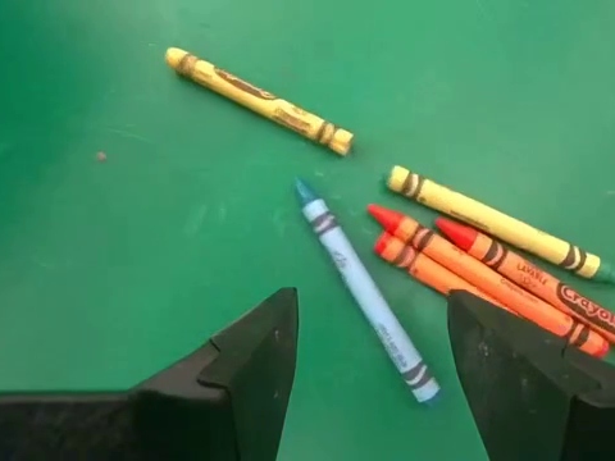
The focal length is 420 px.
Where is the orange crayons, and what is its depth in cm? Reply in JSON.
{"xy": [506, 288], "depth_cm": 13.9}
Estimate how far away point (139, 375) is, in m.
0.147
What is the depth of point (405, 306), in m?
0.146
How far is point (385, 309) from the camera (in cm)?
14.1
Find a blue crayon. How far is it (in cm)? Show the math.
Location: (365, 293)
Edges: (296, 181), (431, 399)
Span in the image = √((431 - 296)² + (399 - 181)²) = 256 px
Actual span ≈ 8.9 cm
Depth = focal length × actual span / span in the image = 420 × 8.9 / 256 = 14.6 cm
